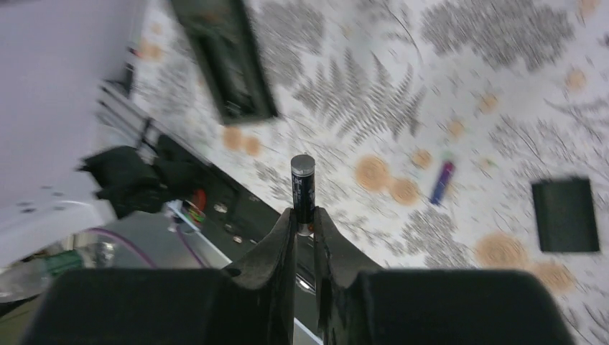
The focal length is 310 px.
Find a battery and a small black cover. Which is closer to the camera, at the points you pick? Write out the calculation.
Battery: pixel (303, 162), depth ≈ 12.5 cm
Small black cover: pixel (567, 233), depth ≈ 25.7 cm
Comparison: 12.5 < 25.7
Closer to the camera: battery
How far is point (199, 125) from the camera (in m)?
0.486
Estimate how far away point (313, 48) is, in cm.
36.5
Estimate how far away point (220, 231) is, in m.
0.489
